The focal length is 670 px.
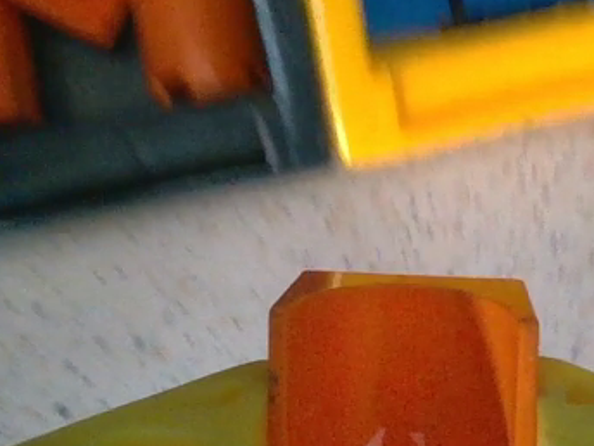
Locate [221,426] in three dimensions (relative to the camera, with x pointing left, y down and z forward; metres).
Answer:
(0.008, 0.021, 0.075)

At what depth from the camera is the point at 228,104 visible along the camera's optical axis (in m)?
0.153

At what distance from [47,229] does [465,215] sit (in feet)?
0.393

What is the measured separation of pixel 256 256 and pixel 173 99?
0.053 metres

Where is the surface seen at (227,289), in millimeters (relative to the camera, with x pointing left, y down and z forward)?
(19, 19, 199)

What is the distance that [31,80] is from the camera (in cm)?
19.2

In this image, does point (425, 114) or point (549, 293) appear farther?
point (549, 293)

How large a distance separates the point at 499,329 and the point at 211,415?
0.037 metres

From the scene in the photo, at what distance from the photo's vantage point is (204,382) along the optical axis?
3.44 inches

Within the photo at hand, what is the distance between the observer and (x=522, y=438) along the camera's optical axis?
3.33 inches

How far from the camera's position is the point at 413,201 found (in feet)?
0.642

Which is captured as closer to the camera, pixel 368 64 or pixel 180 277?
pixel 368 64

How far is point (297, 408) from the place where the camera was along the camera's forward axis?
0.088 m

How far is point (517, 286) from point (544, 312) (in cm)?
10.8

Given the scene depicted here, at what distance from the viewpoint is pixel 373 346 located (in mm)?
88

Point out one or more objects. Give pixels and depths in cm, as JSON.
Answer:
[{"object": "orange brick", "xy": [403, 419], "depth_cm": 8.9}]

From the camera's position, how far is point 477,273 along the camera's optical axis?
7.63 inches

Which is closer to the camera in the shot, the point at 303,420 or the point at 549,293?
the point at 303,420
